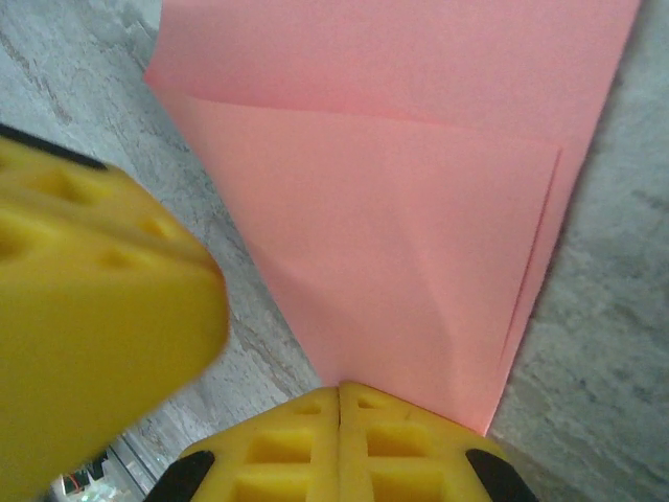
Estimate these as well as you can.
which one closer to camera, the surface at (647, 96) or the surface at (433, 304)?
Going with the surface at (647, 96).
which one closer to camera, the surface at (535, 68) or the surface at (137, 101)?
Going with the surface at (535, 68).
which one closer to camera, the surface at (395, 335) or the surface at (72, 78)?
Going with the surface at (395, 335).
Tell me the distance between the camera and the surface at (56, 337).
I'd estimate 4.6 cm.
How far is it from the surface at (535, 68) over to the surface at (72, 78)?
18.1 cm or so.
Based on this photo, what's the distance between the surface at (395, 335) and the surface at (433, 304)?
Close to 1.1 cm.
